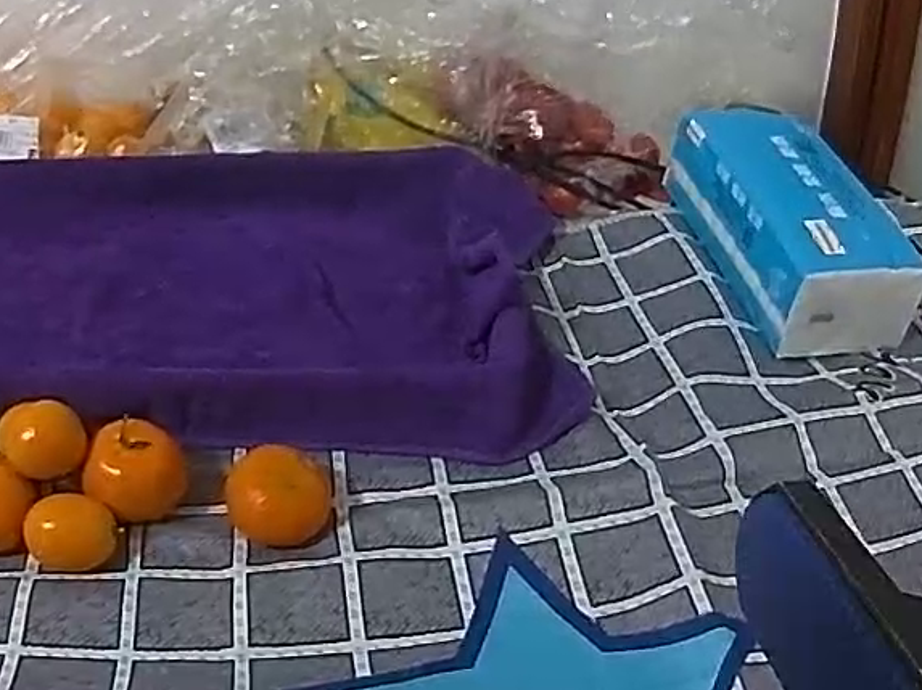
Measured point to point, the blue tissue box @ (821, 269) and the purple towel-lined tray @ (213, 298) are 12.2 in apart.
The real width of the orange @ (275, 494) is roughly 1.6 in.
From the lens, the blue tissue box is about 16.8 in away.
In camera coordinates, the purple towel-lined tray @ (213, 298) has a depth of 20.7 in.
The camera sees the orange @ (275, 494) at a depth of 14.7 in.
